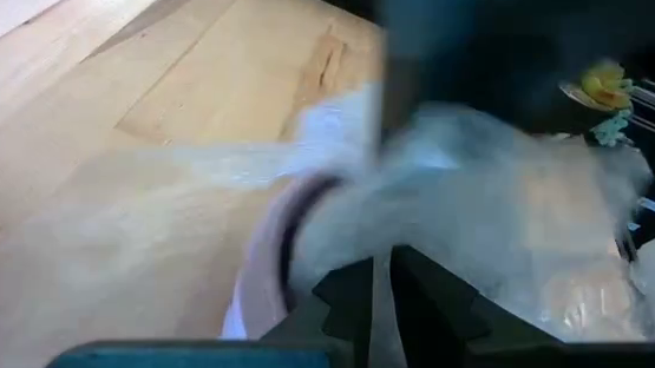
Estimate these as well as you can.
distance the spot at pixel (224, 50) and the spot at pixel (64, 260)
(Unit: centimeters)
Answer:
Close to 18.0 centimeters.
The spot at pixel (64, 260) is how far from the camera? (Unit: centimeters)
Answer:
The camera is 17.9 centimeters from the spot at pixel (64, 260).
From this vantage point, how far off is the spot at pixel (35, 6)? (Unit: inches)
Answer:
Roughly 10.2 inches from the viewpoint.
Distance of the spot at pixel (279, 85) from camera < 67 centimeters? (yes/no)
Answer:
yes
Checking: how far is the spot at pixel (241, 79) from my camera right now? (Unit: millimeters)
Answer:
Looks like 277 millimeters.
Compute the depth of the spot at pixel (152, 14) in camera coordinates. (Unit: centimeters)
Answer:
Close to 28.9 centimeters.
